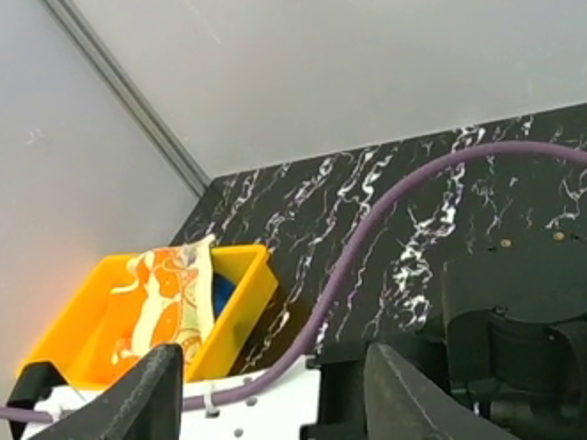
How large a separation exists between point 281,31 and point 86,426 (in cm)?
94.0

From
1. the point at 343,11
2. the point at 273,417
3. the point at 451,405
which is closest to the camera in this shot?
the point at 451,405

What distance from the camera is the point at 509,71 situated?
2.929 ft

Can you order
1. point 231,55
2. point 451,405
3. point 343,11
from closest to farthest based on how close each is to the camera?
point 451,405, point 343,11, point 231,55

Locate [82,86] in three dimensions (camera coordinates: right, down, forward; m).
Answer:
(-0.344, -0.217, 1.140)

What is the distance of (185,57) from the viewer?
3.618ft

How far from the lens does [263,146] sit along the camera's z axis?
118.7 cm

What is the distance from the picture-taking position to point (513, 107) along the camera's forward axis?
93.1 centimetres

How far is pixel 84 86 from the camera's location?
114.3 cm

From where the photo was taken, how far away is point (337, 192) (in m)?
1.028

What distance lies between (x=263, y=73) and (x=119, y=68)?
0.888ft

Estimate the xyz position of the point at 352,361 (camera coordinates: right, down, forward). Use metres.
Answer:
(0.030, 0.074, 0.360)

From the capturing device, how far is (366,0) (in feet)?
2.954

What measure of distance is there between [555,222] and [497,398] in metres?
0.487

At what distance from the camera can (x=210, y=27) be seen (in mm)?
1035

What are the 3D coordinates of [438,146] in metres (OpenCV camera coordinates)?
(0.201, -0.101, 0.976)

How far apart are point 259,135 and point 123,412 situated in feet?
3.550

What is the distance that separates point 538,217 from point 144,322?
20.69 inches

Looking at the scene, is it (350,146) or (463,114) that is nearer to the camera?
(463,114)

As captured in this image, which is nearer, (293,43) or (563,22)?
(563,22)

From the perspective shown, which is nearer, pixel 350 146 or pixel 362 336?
pixel 362 336

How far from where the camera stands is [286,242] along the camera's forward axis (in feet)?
3.288

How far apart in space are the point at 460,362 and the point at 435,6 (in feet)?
2.165
